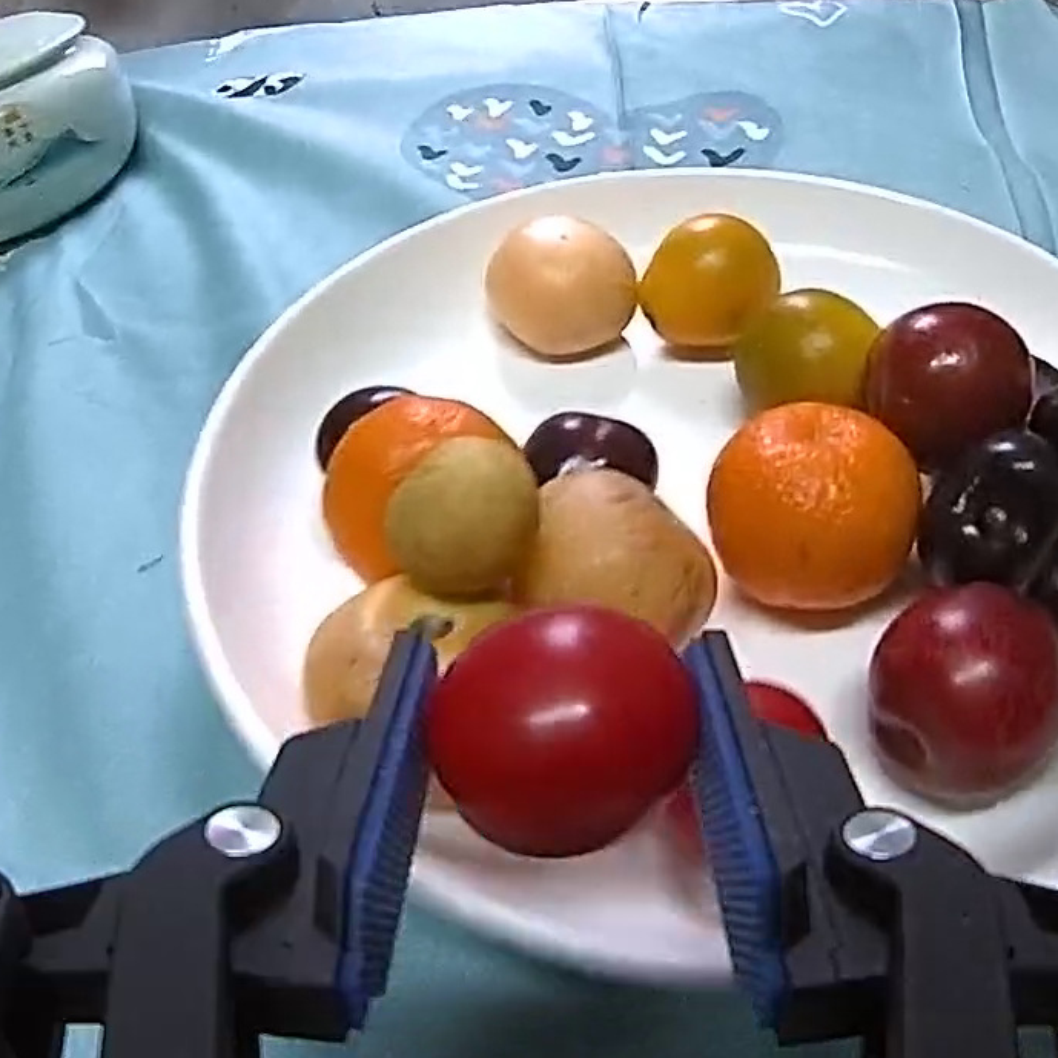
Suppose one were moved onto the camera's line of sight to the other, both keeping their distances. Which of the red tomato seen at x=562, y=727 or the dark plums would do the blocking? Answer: the red tomato
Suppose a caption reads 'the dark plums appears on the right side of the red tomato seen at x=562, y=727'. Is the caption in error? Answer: no
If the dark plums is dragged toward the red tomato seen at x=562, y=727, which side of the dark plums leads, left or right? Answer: left
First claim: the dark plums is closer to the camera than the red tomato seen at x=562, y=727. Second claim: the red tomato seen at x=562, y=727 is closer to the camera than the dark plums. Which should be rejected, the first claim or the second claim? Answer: the first claim
